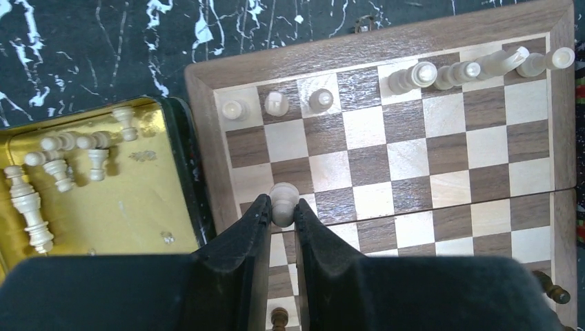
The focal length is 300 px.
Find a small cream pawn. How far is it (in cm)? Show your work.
Pixel: (123, 113)
Edge pixels: (120, 107), (135, 139)
Size in pixels = sqrt((135 - 120)**2 + (139 - 107)**2) = 35 px
Physical size ~ 2.7 cm
Depth = focal length * physical size / size in pixels = 300 * 2.7 / 35 = 23.1 cm
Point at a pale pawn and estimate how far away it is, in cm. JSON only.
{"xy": [557, 60], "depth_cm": 18.9}
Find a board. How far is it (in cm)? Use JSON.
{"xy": [409, 165], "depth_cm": 23.3}
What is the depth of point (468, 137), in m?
0.228
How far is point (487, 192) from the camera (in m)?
0.234
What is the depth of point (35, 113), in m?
0.261
